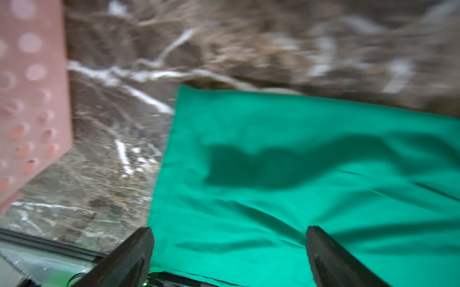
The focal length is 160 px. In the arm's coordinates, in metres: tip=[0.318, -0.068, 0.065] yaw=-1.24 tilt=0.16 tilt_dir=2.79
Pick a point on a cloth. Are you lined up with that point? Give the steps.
Cloth: at (355, 181)
Going straight down, the gripper lands at: (234, 168)
Gap right in the image: about 0.099 m
Gap up in the image: about -0.003 m
Image right, in the arm's axes = (cos(yaw), sin(yaw)) = (cos(-1.24), sin(-1.24)) = (0.325, -0.946)
Image up, in the arm's axes = (-sin(yaw), cos(yaw)) = (0.946, 0.325)
Move = gap right * image right + gap up * image up = 0.099 * (0.325, -0.946) + (-0.003) * (0.946, 0.325) = (0.029, -0.095) m
Goal = tip + move = (0.318, -0.068) + (0.029, -0.095) = (0.347, -0.163) m
Distance to move = sqrt(0.029^2 + (-0.095)^2) = 0.099 m
Lined up (within 0.02 m)? 0.099 >= 0.02, so no
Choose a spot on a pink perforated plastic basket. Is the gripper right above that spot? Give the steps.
Pink perforated plastic basket: at (37, 50)
Going straight down, the gripper lands at: (234, 168)
Gap right in the image: about -0.105 m
Gap up in the image: about 0.087 m
Image right, in the arm's axes = (cos(yaw), sin(yaw)) = (cos(-1.24), sin(-1.24)) = (0.325, -0.946)
Image up, in the arm's axes = (-sin(yaw), cos(yaw)) = (0.946, 0.325)
Move = gap right * image right + gap up * image up = -0.105 * (0.325, -0.946) + 0.087 * (0.946, 0.325) = (0.048, 0.128) m
Goal = tip + move = (0.318, -0.068) + (0.048, 0.128) = (0.366, 0.060) m
Distance to move = sqrt(0.048^2 + 0.128^2) = 0.137 m
Lined up (within 0.02 m)? 0.137 >= 0.02, so no
